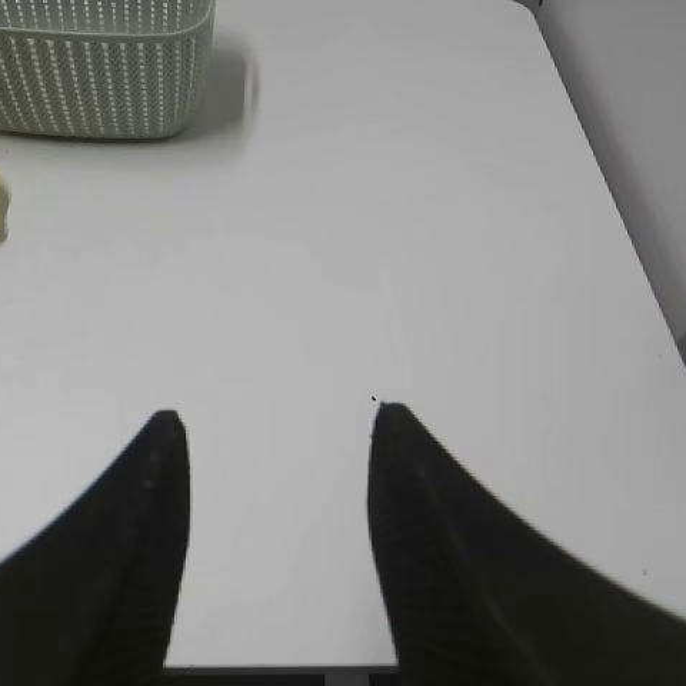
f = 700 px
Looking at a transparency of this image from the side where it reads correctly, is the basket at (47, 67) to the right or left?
left
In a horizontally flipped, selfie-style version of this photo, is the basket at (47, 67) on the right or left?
right
